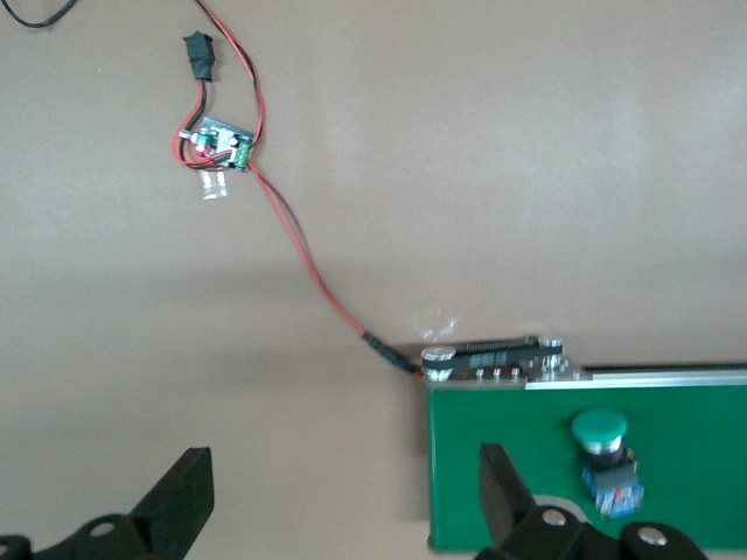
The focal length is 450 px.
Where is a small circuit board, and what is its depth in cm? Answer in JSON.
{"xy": [216, 139], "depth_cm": 40.4}
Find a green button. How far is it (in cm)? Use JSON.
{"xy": [598, 425], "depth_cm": 35.6}
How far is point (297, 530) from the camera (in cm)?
46.8
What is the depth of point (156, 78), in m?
0.40
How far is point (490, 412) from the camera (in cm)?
36.7
